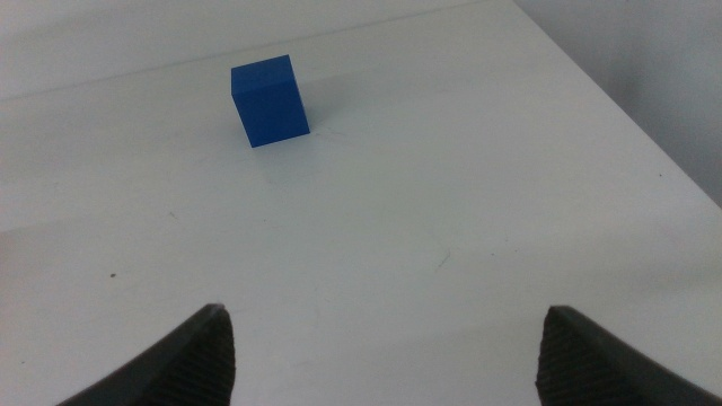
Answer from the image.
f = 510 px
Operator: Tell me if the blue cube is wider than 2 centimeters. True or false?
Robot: true
